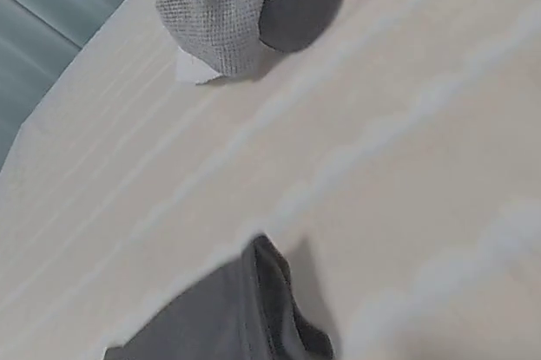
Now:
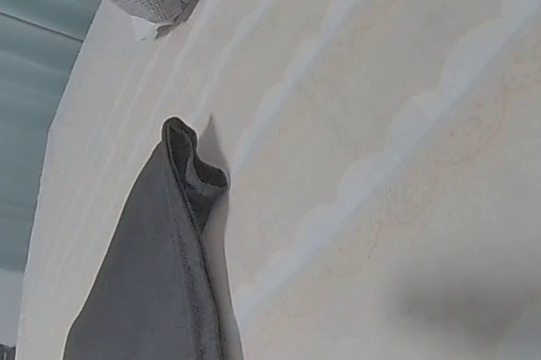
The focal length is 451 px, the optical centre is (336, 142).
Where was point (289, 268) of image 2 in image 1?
out of view
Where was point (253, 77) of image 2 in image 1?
[402, 214]
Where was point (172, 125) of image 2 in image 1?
[257, 245]
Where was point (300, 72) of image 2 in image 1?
[512, 244]
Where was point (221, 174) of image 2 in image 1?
[329, 343]
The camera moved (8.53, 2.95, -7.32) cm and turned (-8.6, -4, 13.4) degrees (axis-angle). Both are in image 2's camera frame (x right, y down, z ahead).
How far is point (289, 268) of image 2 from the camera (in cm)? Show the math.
Same point in image 1: out of view, so can't triangulate
Depth by eye ≈ 17.3 cm
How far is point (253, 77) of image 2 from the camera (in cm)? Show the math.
Same point in image 1: (402, 214)
Lens distortion: small
Without the rotation = (402, 214) rotated by (8.6, 4, -13.4) degrees = (441, 126)
Parallax in x = 441 - 253 = 188 px
Pixels from centre = 441 - 336 = 105 px
Depth = (focal length · move right - pixels from centre · move ahead) / parallax = (451 · 8.53 - 105 · (-7.32)) / 188 = (3847.03 - (-768.6)) / 188 = 4615.63 / 188 = 24.6 cm
